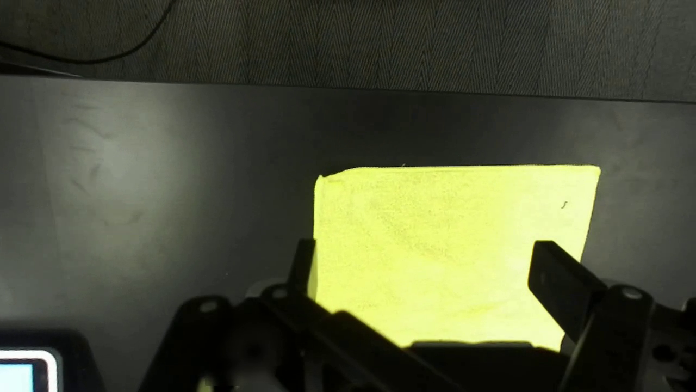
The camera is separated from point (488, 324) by 49.5 cm.
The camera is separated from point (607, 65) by 108.2 cm.
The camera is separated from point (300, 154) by 43.6 cm.
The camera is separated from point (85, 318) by 50.4 cm.
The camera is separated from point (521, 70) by 108.3 cm.
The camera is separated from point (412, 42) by 106.6 cm.
